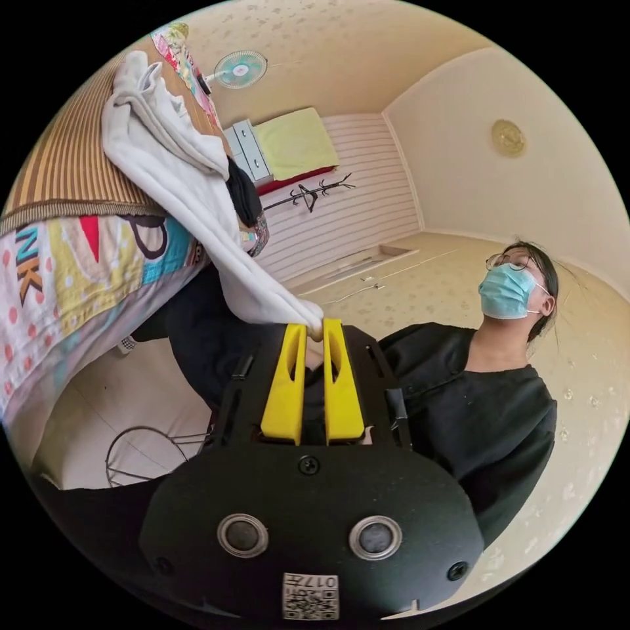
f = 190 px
In camera coordinates, point (392, 205) has a depth of 237 centimetres.
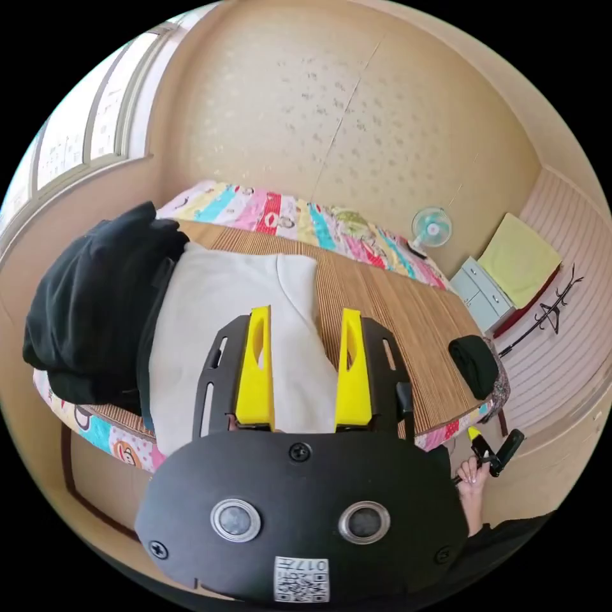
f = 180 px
In camera coordinates, point (364, 153) has a depth of 100 centimetres.
